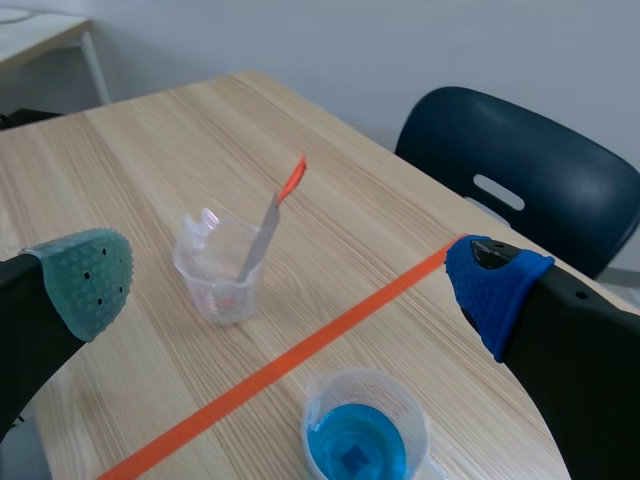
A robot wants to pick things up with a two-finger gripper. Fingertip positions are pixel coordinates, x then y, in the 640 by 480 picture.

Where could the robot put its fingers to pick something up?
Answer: [[260, 189], [322, 191]]

